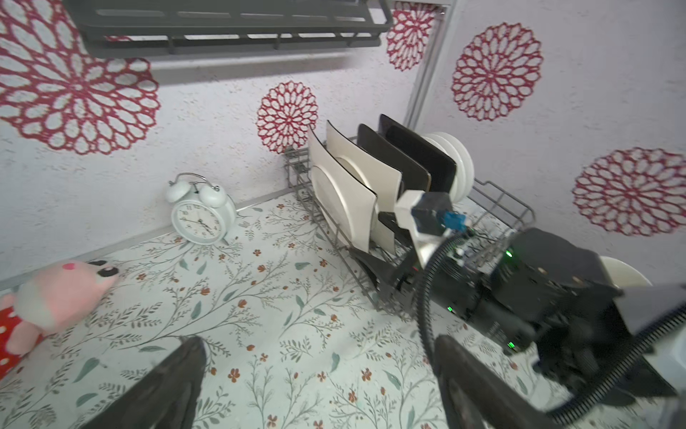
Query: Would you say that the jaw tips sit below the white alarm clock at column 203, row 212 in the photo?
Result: Yes.
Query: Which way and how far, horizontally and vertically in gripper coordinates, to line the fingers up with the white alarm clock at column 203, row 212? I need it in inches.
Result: Left by 8.7 inches and down by 4.7 inches.
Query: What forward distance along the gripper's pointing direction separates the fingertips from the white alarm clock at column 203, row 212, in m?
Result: 0.355 meters.
